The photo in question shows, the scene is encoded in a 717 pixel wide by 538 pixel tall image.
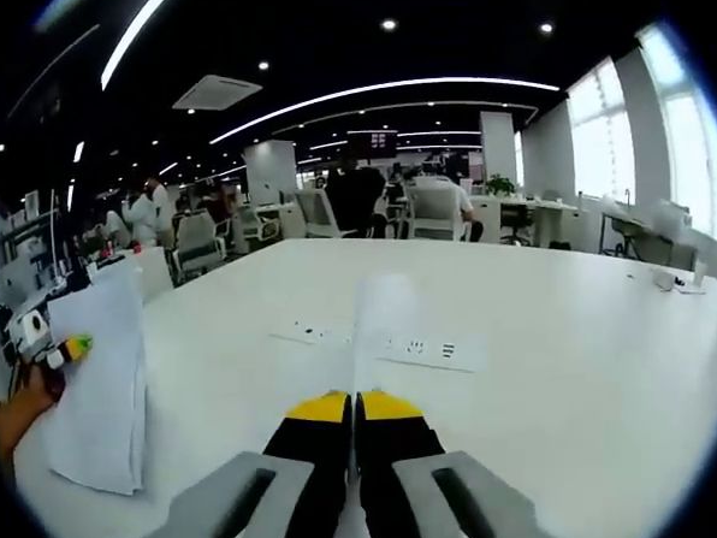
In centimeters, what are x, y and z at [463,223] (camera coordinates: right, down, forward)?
(97.5, -43.0, 218.6)

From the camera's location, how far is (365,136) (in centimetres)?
261.7

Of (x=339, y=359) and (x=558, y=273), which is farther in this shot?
(x=558, y=273)

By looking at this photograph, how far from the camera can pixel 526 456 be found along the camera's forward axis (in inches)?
5.19

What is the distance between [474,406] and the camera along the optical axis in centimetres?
20.3

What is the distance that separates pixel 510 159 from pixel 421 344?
5701mm

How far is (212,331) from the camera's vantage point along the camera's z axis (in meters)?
0.375

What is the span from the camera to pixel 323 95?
3.570 m

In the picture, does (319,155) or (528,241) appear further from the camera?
(319,155)

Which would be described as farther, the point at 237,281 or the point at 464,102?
the point at 464,102

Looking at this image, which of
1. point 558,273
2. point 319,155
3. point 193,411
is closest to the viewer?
point 193,411

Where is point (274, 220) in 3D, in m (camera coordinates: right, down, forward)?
(-1.210, -0.708, 3.505)

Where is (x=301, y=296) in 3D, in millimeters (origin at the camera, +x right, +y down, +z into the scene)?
(-112, 54, 488)

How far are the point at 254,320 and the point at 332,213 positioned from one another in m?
1.477

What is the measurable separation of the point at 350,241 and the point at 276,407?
0.731 meters

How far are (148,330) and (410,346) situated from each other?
0.505 m

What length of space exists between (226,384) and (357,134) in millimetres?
2870

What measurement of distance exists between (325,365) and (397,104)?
18.077 feet

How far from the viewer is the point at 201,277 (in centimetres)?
67.5

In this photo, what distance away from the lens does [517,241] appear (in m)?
3.278

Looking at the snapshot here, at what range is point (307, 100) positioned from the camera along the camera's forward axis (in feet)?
12.127

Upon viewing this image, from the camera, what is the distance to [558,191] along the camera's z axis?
345.3 centimetres

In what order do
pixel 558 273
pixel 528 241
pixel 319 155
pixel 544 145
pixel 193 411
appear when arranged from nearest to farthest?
pixel 193 411 < pixel 558 273 < pixel 528 241 < pixel 544 145 < pixel 319 155
